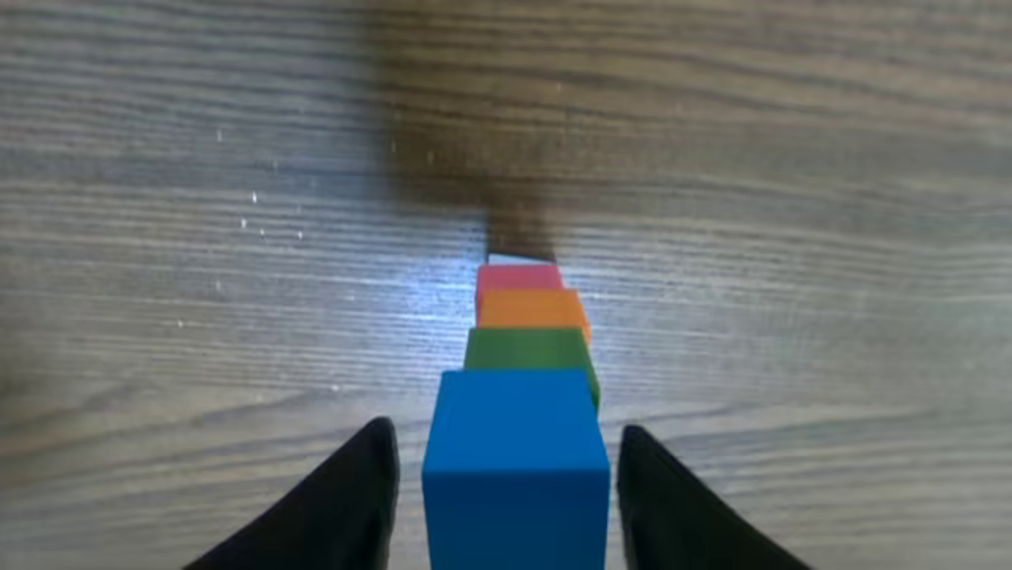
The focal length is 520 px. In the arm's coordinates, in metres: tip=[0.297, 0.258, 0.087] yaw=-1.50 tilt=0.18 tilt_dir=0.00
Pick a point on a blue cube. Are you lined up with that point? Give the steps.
Blue cube: pixel (517, 474)
Going straight down, the gripper lands at: (504, 283)
Gap right in the image ≈ 0.002 m
Gap up in the image ≈ 0.012 m (measured in the arm's xy plane; from this camera angle, the point appears below the landing spot)
Image right, in the arm's axes = (cos(yaw), sin(yaw)) = (cos(-1.50), sin(-1.50)) = (0.071, -0.997)
Image up, in the arm's axes = (-sin(yaw), cos(yaw)) = (0.997, 0.071)
Move = gap right · image right + gap up · image up = 0.002 · (0.071, -0.997) + 0.012 · (0.997, 0.071) = (0.012, -0.001) m
Goal = tip + move = (0.297, 0.258) + (0.012, -0.001) = (0.309, 0.257) m
Distance to move = √(0.012² + (-0.001)²) = 0.012 m
Lined up (within 0.02 m)? 0.012 < 0.02, so yes
